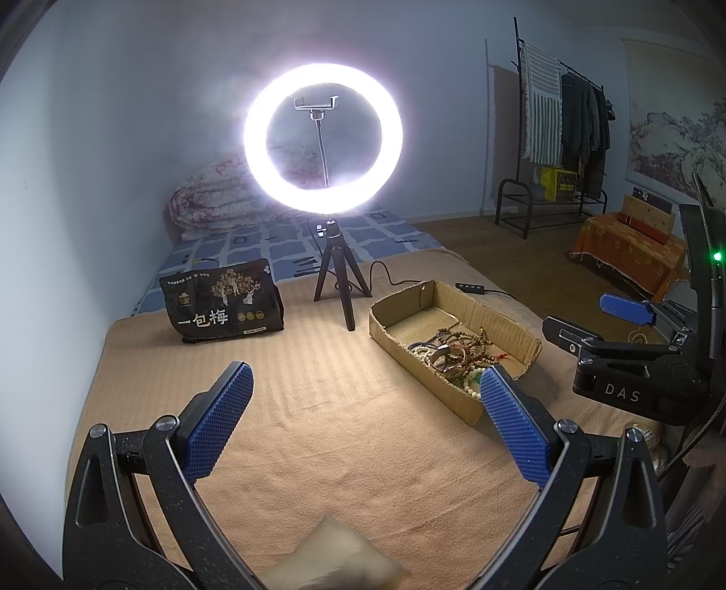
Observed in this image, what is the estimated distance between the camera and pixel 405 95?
1.52 meters

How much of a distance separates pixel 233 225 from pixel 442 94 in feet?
5.36

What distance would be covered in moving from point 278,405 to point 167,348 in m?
0.30

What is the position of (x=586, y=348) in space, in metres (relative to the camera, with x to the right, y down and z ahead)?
(0.129, 0.036, 0.122)

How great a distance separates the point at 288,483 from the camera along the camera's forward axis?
27.2 cm

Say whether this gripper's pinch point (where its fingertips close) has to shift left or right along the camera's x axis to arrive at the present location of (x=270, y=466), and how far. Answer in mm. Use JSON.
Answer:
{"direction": "left", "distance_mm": 120}

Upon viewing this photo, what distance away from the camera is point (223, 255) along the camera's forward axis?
2.943 ft

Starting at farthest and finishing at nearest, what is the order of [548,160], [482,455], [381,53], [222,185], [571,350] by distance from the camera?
1. [548,160]
2. [381,53]
3. [222,185]
4. [482,455]
5. [571,350]

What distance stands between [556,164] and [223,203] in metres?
2.32

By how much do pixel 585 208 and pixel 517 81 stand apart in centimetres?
167.7

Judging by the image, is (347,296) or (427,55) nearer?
(347,296)

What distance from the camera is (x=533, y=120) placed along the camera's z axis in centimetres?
145.3

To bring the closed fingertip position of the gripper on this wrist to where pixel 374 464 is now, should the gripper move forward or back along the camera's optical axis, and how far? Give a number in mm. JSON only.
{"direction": "forward", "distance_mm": 164}

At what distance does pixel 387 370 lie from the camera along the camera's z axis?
0.43 m

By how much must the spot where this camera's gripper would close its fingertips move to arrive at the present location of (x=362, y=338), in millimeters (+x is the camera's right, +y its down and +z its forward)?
(-2, 60, 377)

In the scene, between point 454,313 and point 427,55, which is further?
point 427,55

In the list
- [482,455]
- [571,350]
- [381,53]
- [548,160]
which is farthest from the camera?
[548,160]

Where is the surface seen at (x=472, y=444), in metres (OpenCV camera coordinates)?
(0.143, 0.208, 0.307)

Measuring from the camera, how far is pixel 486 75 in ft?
5.15

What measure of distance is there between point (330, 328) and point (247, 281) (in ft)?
0.60

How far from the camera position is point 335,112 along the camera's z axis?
1457mm

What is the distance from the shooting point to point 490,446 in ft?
0.98

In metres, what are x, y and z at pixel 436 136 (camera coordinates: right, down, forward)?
(0.511, -1.066, 1.736)

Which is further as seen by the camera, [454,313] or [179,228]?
[179,228]

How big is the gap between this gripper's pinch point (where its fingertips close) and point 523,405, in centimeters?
7.7

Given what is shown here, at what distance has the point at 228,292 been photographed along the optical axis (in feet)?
1.58

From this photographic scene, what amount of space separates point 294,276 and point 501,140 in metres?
2.13
